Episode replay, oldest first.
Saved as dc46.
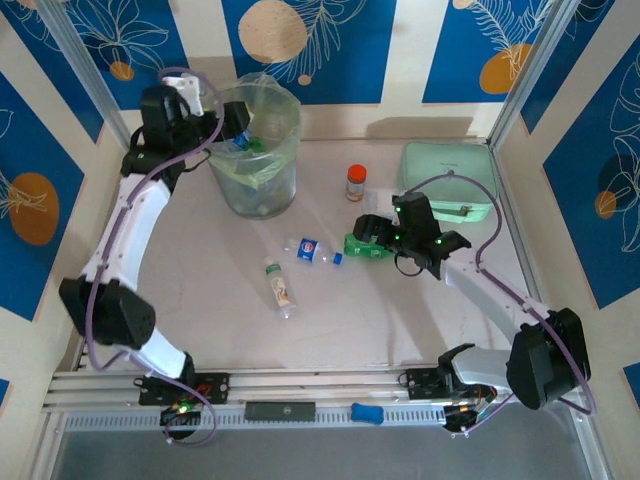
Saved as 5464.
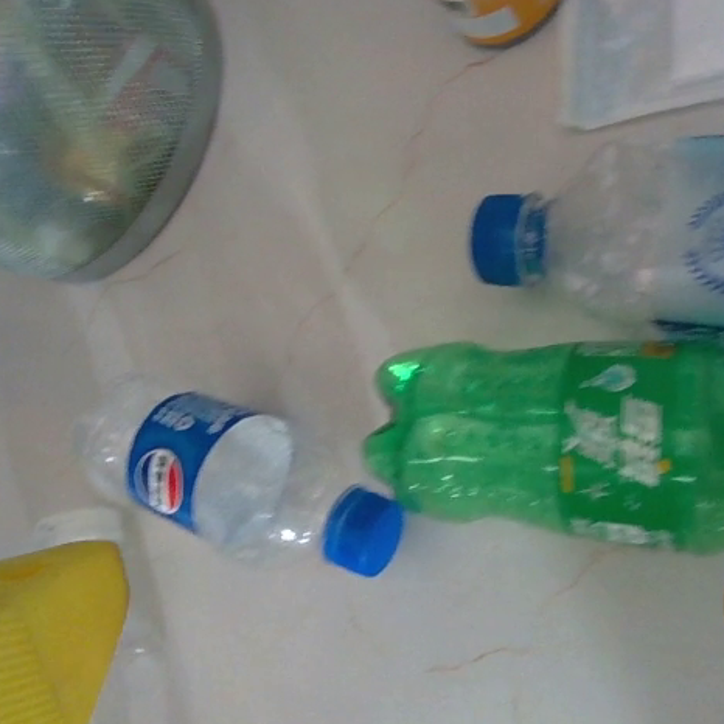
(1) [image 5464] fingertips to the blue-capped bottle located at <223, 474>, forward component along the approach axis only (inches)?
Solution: 4.7 inches.
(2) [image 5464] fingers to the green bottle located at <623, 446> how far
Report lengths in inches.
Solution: 3.2 inches.
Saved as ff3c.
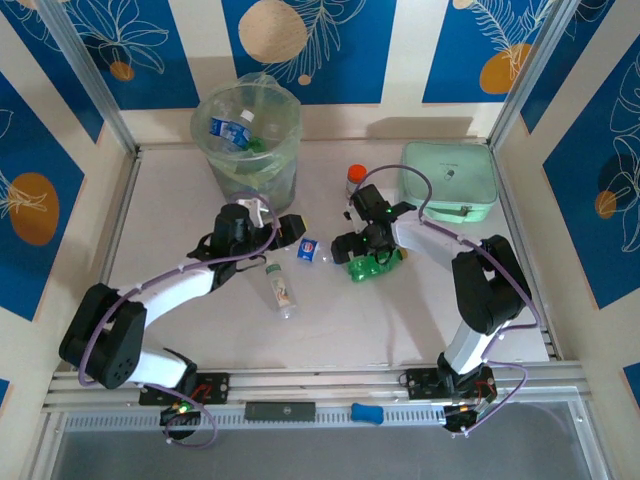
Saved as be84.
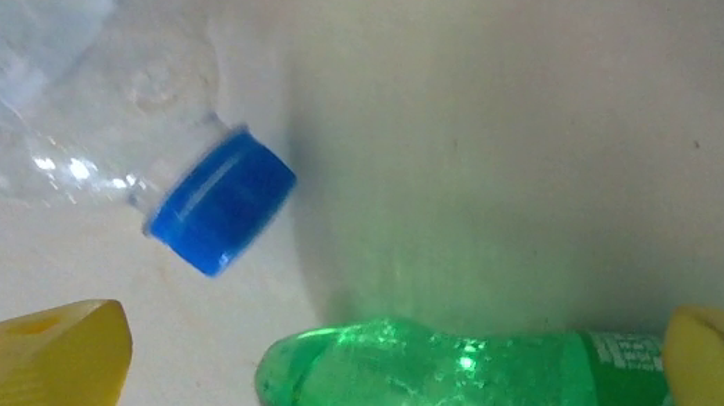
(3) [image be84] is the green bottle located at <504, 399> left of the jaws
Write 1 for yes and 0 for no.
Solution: 0
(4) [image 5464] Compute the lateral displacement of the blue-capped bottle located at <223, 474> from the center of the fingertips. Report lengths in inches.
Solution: 3.0 inches left.
